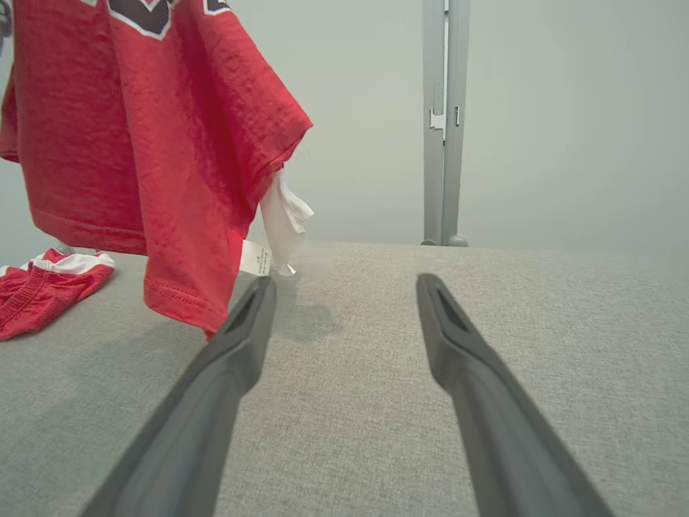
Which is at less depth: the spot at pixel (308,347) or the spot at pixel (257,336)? The spot at pixel (257,336).
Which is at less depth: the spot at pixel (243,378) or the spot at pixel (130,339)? The spot at pixel (243,378).
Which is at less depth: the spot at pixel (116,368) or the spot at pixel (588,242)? The spot at pixel (116,368).
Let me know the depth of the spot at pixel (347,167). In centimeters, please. 76.2 centimeters.
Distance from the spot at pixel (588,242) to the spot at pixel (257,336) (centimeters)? 77.7 centimeters.
